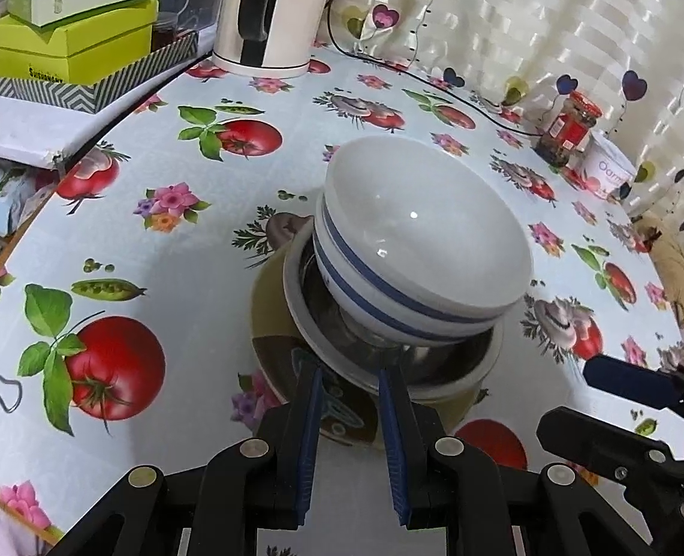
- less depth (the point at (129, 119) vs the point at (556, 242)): The point at (129, 119).
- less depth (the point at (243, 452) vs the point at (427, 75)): The point at (243, 452).
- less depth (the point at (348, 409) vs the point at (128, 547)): The point at (128, 547).
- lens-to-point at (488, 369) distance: 17.9 centimetres.
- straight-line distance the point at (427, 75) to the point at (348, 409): 64.3 centimetres.
